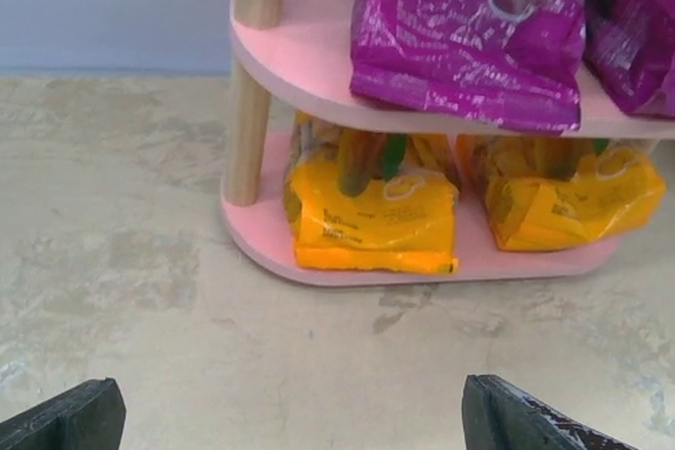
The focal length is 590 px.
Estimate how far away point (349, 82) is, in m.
0.35
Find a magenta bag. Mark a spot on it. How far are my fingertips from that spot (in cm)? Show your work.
Where the fingertips would meet: at (293, 389), depth ~ 14.8 cm
Magenta bag: at (466, 21), depth ~ 31.9 cm
Forward = object depth - fingertip depth = 31.9 - 14.8 = 17.1 cm
Right of the fingertips ~ 8.5 cm
Down from the fingertips ~ -17.2 cm
Total distance = sqrt(forward**2 + right**2 + down**2) = sqrt(17.1**2 + 8.5**2 + (-17.2)**2) = 25.7 cm
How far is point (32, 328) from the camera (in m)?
0.43
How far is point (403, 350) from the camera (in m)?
0.48
